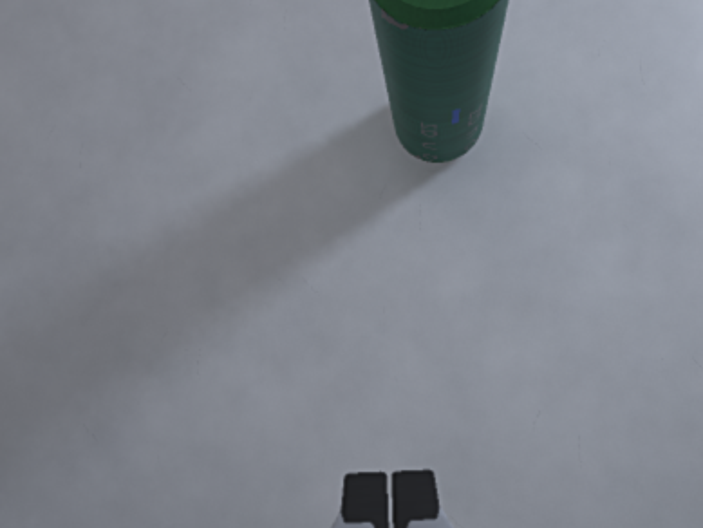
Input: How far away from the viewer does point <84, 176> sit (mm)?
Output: 333 millimetres
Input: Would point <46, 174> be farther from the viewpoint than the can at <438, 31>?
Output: yep
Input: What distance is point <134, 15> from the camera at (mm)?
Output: 346 millimetres
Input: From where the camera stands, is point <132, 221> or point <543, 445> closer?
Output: point <543, 445>
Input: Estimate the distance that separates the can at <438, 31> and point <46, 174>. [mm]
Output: 281 millimetres
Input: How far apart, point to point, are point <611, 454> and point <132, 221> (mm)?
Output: 311 millimetres
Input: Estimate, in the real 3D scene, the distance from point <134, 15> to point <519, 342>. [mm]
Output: 324 millimetres
